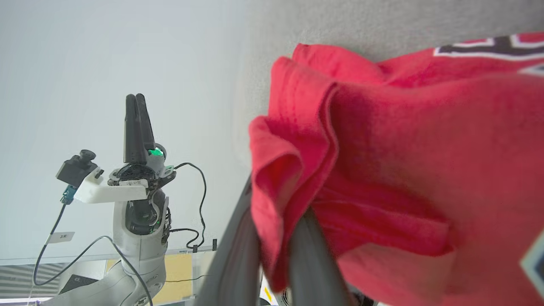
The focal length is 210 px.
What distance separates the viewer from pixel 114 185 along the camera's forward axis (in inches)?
9.68

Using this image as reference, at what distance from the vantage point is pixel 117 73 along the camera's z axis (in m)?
0.61

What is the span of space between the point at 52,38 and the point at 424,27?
831 millimetres

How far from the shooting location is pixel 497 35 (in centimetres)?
9.9

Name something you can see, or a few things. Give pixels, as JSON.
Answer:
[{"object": "cloth", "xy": [383, 170]}]

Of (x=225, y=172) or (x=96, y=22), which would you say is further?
(x=225, y=172)

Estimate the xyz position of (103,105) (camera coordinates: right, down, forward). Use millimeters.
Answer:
(-521, -143, 628)

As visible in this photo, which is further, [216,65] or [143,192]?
[216,65]

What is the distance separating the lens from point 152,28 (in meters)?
0.59

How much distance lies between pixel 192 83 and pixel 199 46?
114 millimetres

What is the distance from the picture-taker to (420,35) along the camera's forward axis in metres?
0.14

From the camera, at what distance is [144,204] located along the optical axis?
0.29 meters

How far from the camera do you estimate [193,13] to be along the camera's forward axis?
0.59m

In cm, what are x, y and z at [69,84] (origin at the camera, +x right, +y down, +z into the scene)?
(-59.3, -19.7, 58.0)

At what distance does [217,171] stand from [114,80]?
17.62 inches

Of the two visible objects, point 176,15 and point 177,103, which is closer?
point 176,15

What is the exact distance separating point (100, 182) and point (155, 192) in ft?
0.21

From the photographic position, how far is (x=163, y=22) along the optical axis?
23.19 inches
